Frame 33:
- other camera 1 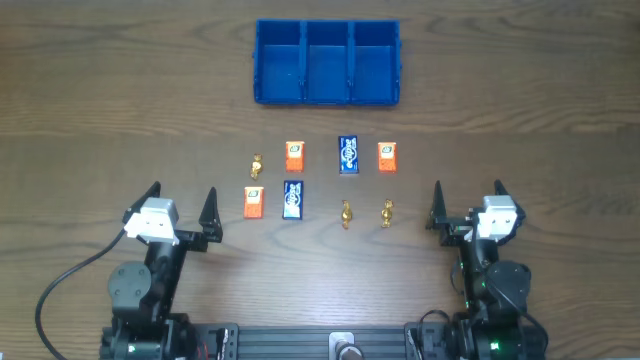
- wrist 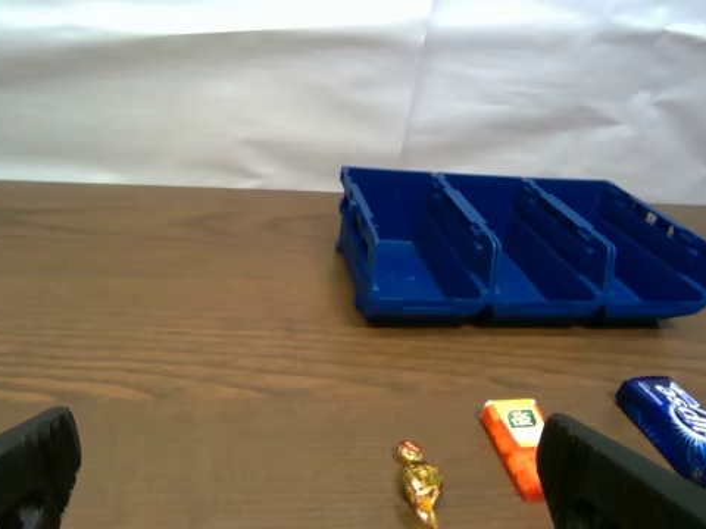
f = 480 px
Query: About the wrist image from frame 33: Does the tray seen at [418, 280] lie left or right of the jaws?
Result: Right, no doubt.
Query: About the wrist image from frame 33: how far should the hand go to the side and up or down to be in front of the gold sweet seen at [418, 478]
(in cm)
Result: Shift 5.8 centimetres to the right and 14.7 centimetres down.
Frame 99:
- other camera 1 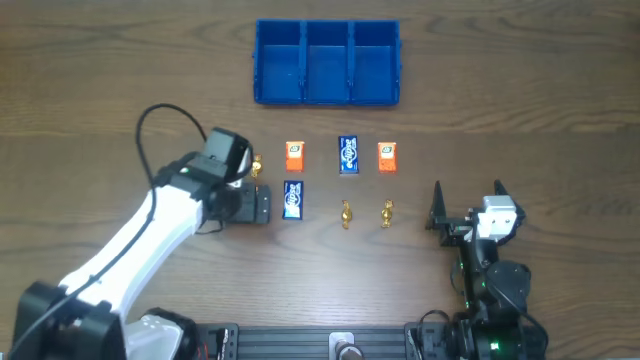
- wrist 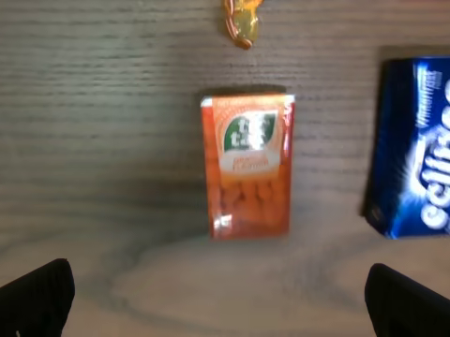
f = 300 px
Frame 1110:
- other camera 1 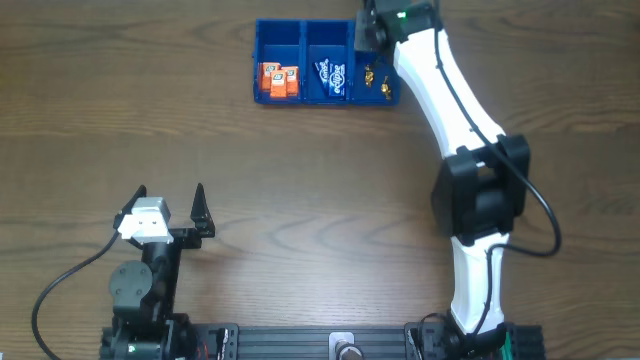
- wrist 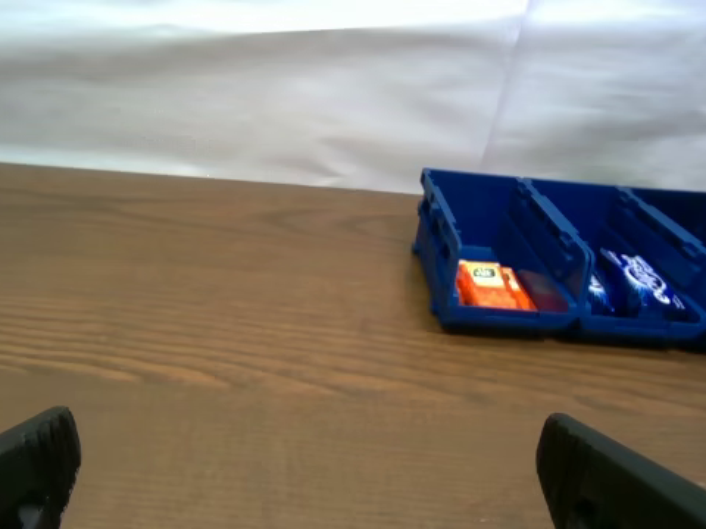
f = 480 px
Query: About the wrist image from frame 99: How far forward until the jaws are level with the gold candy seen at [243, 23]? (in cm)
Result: 6.5 centimetres along the approach axis.
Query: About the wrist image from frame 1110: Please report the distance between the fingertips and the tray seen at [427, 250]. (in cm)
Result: My estimate: 36.7 centimetres.
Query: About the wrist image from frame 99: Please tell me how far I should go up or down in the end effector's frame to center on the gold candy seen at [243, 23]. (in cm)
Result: About 7.3 centimetres up.
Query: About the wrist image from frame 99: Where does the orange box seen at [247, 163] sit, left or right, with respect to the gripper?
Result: Should be right.
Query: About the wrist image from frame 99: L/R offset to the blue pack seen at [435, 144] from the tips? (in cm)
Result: It comes to 8.4 centimetres to the right.
